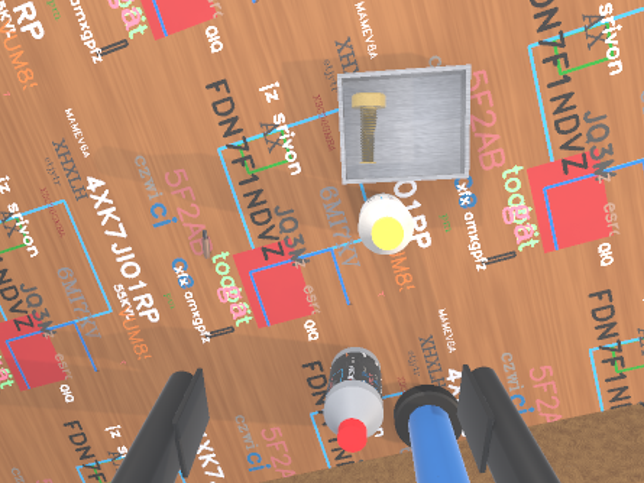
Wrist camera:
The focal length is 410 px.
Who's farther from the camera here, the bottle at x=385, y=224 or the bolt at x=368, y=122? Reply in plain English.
It's the bolt.
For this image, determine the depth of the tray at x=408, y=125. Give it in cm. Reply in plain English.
Looks like 47.9 cm.
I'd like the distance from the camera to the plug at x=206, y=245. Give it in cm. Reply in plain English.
About 52.8 cm.
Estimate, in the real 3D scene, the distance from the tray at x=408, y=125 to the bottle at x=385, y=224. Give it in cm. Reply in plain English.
I get 16.0 cm.
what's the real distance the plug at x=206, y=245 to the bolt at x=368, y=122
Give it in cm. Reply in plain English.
I get 25.0 cm.
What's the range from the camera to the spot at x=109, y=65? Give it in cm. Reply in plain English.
The camera is 50.7 cm from the spot at x=109, y=65.
